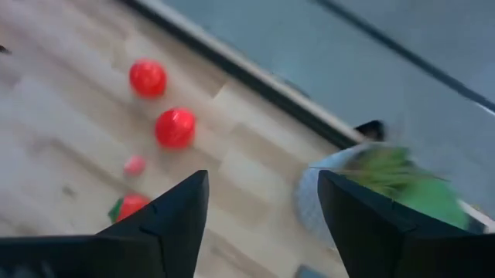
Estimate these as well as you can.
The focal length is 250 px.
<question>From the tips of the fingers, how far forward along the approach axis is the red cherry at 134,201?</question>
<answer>17.7 centimeters along the approach axis.</answer>
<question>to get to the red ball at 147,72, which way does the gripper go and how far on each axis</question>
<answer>15.2 centimeters left, 1.6 centimeters up and 27.3 centimeters forward to reach the red ball at 147,72.</answer>
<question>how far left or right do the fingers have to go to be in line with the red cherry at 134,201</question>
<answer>My estimate is 15.4 centimeters left.</answer>
